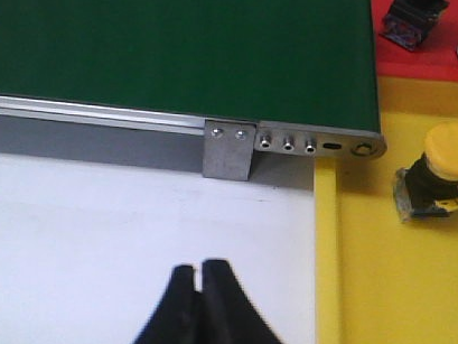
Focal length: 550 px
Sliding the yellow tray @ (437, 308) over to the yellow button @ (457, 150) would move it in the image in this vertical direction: up.
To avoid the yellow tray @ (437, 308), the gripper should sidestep left.
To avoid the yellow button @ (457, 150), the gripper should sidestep left.
